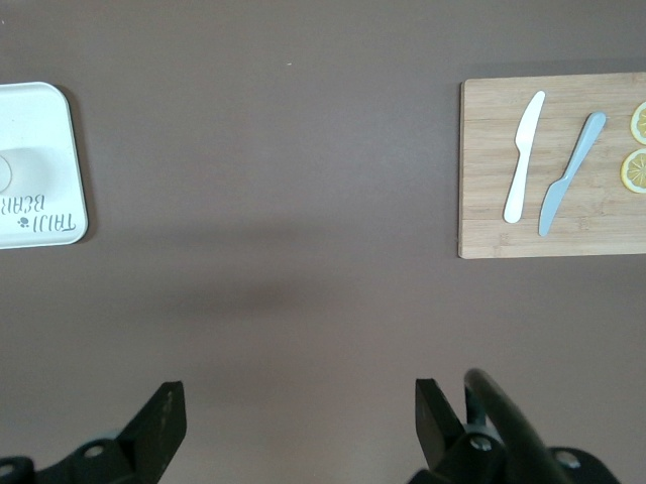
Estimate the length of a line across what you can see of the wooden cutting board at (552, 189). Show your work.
True size ~ 23.7 cm
Opposite edges: (552, 77), (552, 255)
Size in the image = 255 - 77 = 178 px
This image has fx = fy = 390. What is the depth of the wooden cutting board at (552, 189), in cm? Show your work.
Distance = focal length * true size / size in the image = 390 * 23.7 / 178 = 51.9 cm
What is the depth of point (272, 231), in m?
0.553
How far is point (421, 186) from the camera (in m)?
0.539
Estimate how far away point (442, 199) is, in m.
0.541
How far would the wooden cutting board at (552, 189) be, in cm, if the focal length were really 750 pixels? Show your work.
Distance = focal length * true size / size in the image = 750 * 23.7 / 178 = 99.9 cm
